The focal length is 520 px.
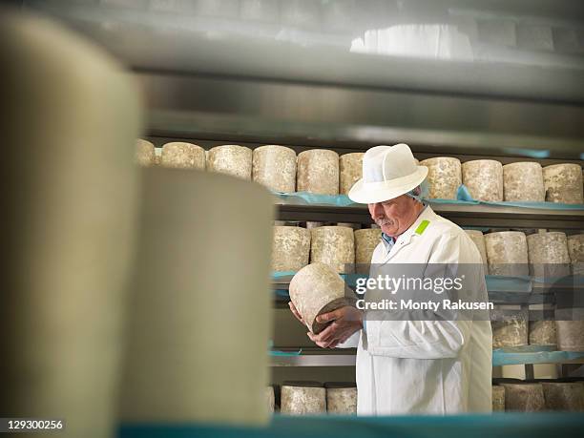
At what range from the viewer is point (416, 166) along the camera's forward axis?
2.15m

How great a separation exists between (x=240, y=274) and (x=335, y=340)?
179 centimetres

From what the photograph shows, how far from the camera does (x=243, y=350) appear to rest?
251 millimetres

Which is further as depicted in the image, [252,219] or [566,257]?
[566,257]

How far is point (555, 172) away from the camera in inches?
102

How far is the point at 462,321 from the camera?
6.02ft

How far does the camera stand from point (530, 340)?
2.53 m

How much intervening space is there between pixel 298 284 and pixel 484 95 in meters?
1.43

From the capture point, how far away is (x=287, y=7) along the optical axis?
353 millimetres

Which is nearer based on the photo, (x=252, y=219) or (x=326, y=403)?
(x=252, y=219)

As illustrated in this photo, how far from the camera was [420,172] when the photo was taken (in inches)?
84.0

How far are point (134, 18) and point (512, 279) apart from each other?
2498 mm

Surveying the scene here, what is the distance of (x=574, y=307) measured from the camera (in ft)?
8.60

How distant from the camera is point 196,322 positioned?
23 cm

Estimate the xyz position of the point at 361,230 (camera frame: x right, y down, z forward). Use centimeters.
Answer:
(32, 5, 238)

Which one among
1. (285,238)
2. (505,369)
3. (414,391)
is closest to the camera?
(414,391)

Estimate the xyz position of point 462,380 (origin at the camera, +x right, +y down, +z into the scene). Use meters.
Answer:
(0.60, 0.56, 1.81)

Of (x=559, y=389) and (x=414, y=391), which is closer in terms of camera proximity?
(x=414, y=391)

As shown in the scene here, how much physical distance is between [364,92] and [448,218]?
2701mm

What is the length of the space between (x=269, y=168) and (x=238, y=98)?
202 centimetres

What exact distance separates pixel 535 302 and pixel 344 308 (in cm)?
126

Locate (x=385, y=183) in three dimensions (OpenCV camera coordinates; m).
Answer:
(0.37, -0.14, 2.03)

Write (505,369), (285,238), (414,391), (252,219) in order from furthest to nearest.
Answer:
(505,369) → (285,238) → (414,391) → (252,219)
